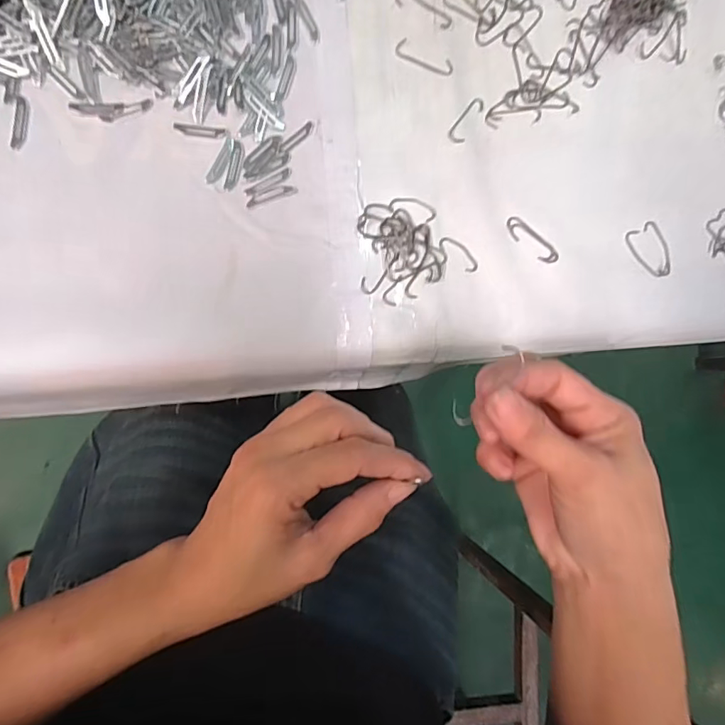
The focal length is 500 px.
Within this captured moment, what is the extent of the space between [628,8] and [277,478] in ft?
1.335

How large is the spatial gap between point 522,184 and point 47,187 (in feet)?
1.047

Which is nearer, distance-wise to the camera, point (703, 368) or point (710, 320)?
point (710, 320)

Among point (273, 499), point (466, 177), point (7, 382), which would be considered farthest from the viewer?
point (466, 177)

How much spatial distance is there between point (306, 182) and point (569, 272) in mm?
202

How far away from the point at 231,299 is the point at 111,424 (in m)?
0.206

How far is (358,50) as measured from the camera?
0.346 m

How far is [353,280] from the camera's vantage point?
34.7cm

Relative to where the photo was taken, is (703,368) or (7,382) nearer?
(7,382)

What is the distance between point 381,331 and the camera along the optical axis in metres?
0.353

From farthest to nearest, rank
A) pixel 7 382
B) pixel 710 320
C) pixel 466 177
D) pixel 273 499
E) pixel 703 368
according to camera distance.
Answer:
pixel 703 368 > pixel 710 320 > pixel 466 177 > pixel 7 382 > pixel 273 499

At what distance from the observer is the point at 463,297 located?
1.189 ft

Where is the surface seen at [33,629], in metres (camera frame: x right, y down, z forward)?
(-0.156, 0.126, 0.228)

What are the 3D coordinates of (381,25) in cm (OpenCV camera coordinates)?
(1.2, -23.0, 34.8)

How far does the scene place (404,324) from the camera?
1.163 feet

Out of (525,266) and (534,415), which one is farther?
(525,266)

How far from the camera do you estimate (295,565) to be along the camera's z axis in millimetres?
223

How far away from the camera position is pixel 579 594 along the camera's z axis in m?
0.242

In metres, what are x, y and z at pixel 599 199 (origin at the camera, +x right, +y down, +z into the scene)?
(0.175, -0.121, 0.384)

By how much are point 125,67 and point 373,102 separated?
6.32 inches

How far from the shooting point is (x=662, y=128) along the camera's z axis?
39.1 centimetres

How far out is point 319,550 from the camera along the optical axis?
0.744ft

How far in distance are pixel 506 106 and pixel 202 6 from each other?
8.44 inches
